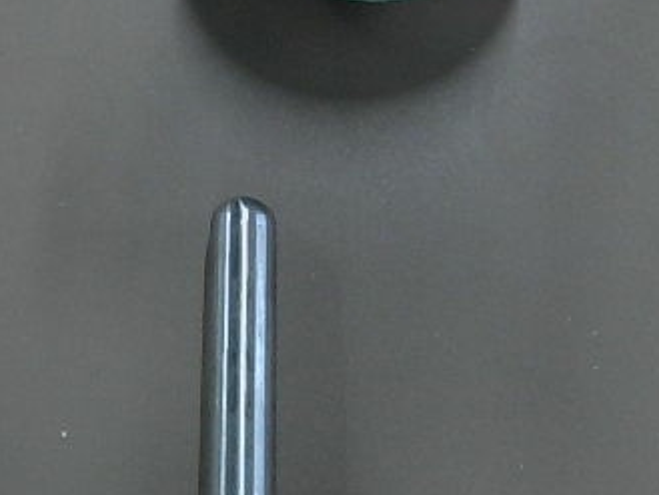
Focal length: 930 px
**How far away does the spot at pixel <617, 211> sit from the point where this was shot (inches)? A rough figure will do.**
14in

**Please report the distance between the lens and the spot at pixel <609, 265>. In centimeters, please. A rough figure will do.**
35cm

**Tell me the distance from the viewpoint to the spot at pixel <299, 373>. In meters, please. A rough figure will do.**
0.34m

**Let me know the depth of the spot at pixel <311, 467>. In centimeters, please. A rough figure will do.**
34cm

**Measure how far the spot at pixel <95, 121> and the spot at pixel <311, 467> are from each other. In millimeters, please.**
154mm

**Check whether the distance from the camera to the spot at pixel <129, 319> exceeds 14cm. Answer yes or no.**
yes

